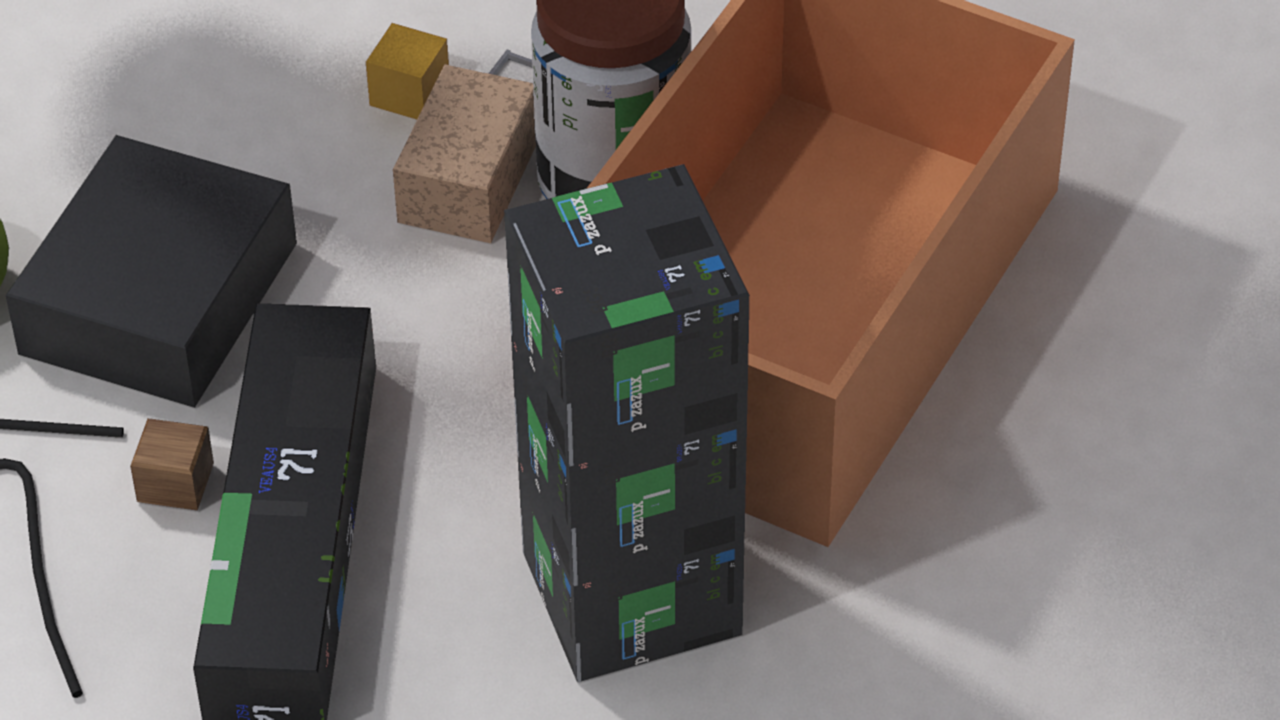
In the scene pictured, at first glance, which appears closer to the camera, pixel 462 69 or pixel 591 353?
pixel 591 353

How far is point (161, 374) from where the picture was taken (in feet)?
4.676

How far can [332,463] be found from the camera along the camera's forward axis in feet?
4.480

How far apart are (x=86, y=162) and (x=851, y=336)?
34.0cm

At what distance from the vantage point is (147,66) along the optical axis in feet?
5.136

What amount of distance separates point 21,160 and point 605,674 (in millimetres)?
373

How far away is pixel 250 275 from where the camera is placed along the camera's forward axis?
1.452 metres

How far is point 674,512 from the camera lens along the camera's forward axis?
1285 millimetres

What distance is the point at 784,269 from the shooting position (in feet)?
4.848

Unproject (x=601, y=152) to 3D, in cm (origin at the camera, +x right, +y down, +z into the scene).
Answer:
(-1.6, -8.5, 145.7)

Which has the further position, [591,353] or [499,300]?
[499,300]

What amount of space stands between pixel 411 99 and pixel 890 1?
0.214 m

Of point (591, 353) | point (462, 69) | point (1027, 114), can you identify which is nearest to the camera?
point (591, 353)

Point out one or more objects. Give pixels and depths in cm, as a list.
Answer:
- box (630, 418): 123.8 cm

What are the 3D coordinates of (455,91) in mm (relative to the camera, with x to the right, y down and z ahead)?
(-78, -113, 1505)

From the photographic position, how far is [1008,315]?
146.4cm

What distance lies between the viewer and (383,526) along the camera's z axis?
1.393 meters

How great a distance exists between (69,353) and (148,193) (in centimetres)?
7.5
